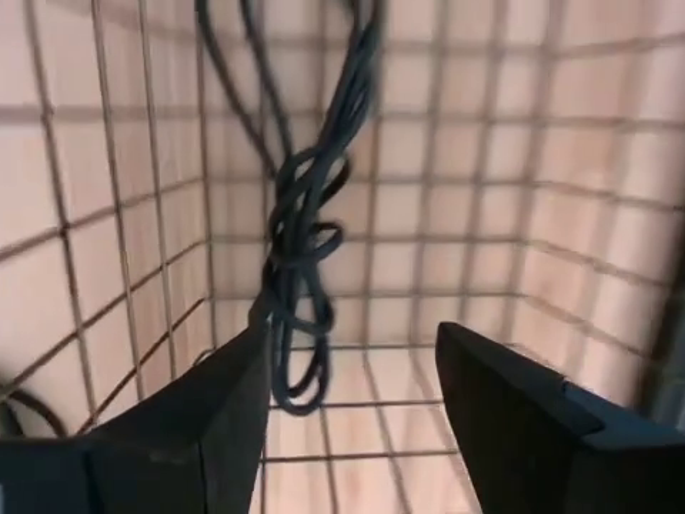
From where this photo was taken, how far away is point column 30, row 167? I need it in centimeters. It's roughly 18.9 centimeters from the lens.
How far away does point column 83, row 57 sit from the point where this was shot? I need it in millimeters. The depth is 181 millimeters.
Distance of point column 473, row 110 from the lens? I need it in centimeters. Roughly 21.2 centimeters from the viewpoint.
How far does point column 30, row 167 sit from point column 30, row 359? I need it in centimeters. Best guess: 9.3 centimeters.
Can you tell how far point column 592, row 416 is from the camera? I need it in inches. 2.6 inches.
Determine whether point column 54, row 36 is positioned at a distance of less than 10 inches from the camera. Yes.
